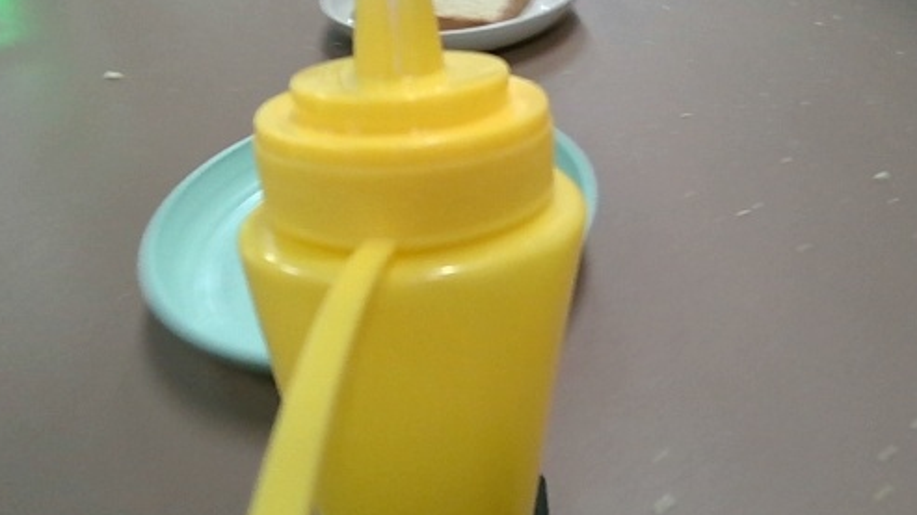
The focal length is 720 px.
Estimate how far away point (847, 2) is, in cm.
54.2
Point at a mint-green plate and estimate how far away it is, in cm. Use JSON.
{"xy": [190, 261], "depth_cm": 32.0}
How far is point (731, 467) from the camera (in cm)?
23.6
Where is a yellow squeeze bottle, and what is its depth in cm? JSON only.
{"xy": [408, 142], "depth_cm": 7.7}
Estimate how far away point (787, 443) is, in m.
0.241
